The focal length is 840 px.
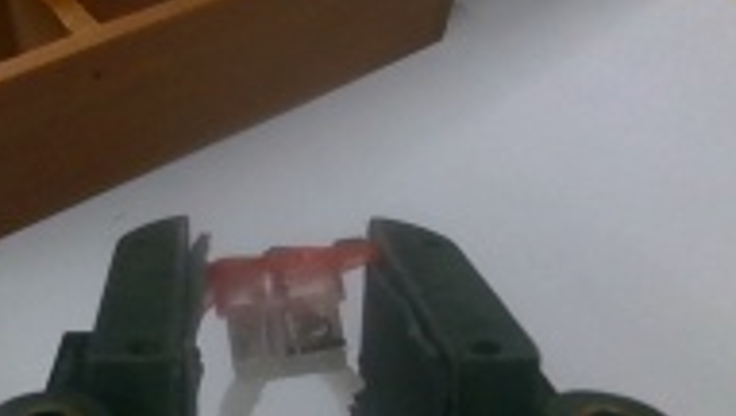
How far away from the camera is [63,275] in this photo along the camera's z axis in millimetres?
215

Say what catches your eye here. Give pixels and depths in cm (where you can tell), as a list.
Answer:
- wooden box (163, 67): 22.3 cm
- ring (279, 390)

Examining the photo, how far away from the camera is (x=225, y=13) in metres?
0.227

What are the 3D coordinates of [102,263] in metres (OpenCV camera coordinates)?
(-0.072, 0.015, 0.219)

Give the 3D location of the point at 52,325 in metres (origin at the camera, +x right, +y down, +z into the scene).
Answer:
(-0.080, 0.030, 0.203)

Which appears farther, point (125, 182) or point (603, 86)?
point (603, 86)

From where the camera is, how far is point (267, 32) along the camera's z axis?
0.243 metres

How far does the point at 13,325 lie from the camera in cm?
20.1

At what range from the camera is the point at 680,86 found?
297mm

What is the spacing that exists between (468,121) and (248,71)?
0.072 m

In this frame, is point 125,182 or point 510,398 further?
point 125,182

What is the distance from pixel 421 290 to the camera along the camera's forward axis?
3.25 inches

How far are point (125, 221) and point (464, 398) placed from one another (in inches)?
6.92

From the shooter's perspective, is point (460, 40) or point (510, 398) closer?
point (510, 398)

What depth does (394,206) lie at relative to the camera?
246 millimetres

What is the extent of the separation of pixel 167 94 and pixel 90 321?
0.068 metres

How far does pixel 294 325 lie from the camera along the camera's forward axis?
8.5 cm

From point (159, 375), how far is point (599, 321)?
171mm
